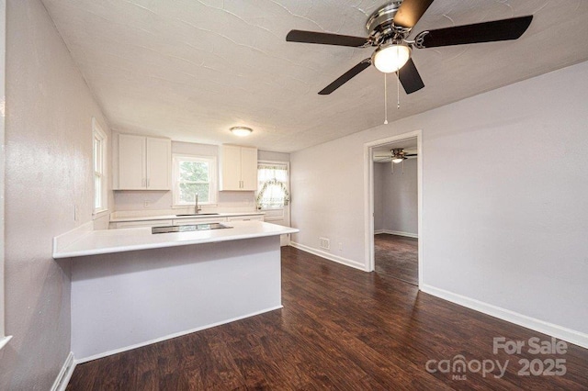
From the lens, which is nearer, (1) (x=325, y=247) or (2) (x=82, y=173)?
(2) (x=82, y=173)

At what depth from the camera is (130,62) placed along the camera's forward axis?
190 cm

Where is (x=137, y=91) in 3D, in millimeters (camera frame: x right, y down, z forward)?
(-1608, -1070, 2414)

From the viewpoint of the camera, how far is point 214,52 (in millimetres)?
1773

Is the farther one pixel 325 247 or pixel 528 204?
pixel 325 247

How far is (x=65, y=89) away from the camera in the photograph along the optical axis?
1727mm

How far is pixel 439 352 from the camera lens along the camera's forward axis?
191cm

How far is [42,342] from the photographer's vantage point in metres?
1.31

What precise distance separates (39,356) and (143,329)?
2.79 feet

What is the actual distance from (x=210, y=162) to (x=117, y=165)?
1.62 metres

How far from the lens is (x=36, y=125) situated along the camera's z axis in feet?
4.10

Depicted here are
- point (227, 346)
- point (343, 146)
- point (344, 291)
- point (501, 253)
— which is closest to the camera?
point (227, 346)

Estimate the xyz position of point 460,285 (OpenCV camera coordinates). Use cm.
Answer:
(193, 105, 273)

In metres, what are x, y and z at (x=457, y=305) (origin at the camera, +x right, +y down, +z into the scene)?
(1.89, 1.26, 2.71)

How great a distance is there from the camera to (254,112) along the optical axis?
3.03 meters

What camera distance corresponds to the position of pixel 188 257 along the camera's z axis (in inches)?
88.2

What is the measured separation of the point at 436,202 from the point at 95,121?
13.5 ft

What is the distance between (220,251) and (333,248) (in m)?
2.72

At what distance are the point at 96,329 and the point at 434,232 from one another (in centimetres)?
360

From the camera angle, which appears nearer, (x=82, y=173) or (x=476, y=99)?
(x=82, y=173)

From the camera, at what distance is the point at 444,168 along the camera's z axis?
113 inches

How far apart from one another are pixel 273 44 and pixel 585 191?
9.22 ft

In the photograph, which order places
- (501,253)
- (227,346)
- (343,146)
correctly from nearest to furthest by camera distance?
(227,346) < (501,253) < (343,146)
